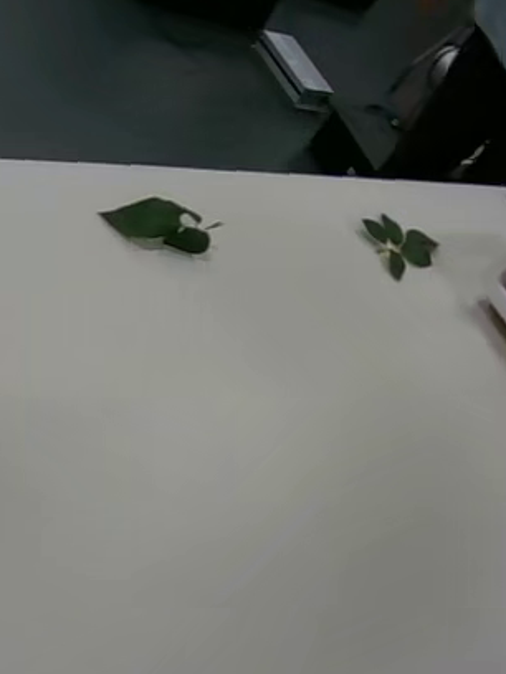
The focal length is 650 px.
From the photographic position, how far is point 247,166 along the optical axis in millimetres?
2340

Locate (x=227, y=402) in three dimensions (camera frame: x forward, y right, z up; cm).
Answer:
(53.8, -2.2, -5.5)

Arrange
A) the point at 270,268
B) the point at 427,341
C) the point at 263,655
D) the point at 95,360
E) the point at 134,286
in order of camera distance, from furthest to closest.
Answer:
the point at 427,341, the point at 270,268, the point at 134,286, the point at 95,360, the point at 263,655

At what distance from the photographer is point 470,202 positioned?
3.560 ft

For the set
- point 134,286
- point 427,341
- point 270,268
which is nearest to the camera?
point 134,286

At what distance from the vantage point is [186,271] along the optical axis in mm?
610

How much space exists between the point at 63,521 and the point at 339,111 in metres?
2.413

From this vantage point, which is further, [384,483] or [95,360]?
[384,483]

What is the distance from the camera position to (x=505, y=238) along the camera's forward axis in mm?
1073

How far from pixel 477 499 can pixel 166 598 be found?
1.181 feet

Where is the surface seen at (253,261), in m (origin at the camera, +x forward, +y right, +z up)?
(0.675, 0.000, 0.076)

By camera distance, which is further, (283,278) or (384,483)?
(283,278)

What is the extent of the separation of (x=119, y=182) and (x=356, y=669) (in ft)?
1.562

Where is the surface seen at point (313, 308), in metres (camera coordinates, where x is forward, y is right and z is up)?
(0.682, 0.061, 0.029)

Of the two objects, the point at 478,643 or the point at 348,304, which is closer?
the point at 478,643

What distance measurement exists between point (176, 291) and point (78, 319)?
10.9cm

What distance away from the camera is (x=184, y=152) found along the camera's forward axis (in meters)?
2.181

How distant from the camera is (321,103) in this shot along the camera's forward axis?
288.5 centimetres

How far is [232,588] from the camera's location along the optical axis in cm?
43.4

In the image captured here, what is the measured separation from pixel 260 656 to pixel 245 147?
2.178m

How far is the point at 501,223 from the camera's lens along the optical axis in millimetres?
1106

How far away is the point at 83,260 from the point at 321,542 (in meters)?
0.304

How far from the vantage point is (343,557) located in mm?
503
